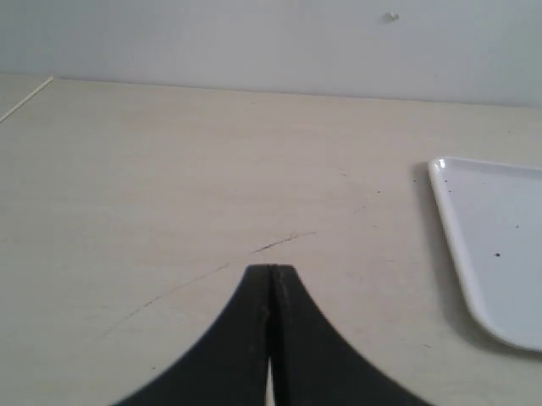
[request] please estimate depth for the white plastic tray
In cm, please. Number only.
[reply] 43.6
